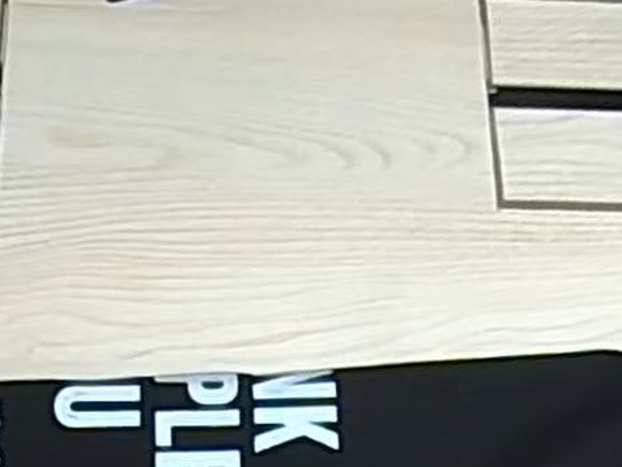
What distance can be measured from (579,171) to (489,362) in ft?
0.478

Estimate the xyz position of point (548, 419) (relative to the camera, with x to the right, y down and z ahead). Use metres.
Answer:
(0.129, 0.101, 0.592)

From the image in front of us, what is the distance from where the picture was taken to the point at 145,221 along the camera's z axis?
606mm

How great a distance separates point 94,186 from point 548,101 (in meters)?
0.292

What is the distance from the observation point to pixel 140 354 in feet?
1.900

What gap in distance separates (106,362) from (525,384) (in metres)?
0.233

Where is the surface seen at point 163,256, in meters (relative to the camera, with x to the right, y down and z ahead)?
(-0.087, 0.013, 0.603)

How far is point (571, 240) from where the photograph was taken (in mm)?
646

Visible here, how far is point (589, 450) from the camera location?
1.947ft

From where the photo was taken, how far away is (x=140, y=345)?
582 mm

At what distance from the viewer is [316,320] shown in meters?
0.606

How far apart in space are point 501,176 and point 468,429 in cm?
15.9

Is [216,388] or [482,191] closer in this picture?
[216,388]

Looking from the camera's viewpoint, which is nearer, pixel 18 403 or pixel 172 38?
pixel 18 403

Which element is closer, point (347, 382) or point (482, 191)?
point (347, 382)

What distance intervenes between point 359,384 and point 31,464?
0.604 feet

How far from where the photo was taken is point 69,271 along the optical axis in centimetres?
58.7

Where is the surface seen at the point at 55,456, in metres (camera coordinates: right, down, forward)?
(-0.137, 0.120, 0.551)

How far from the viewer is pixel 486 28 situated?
677 mm

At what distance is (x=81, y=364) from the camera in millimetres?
573

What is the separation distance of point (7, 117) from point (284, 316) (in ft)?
0.674
